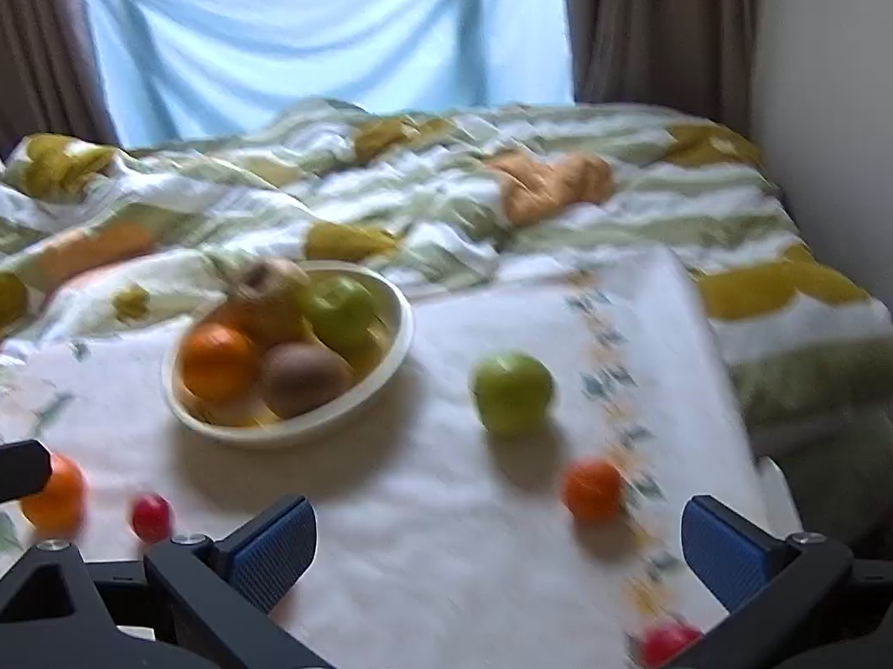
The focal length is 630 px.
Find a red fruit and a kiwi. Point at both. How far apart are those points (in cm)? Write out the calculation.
Red fruit: at (664, 640), depth ≈ 27.3 cm
Kiwi: at (301, 375), depth ≈ 40.6 cm
Difference in the image plane ≈ 24.5 cm
Depth difference = 40.6 - 27.3 = 13.3 cm
Straight-line distance = √(difference in the image plane² + depth difference²) = √(24.5² + 13.3²) = 27.9 cm
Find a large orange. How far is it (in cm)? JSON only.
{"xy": [217, 360], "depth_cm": 42.3}
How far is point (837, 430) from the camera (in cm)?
60.5
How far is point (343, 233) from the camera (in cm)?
90.7
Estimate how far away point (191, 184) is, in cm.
102.8
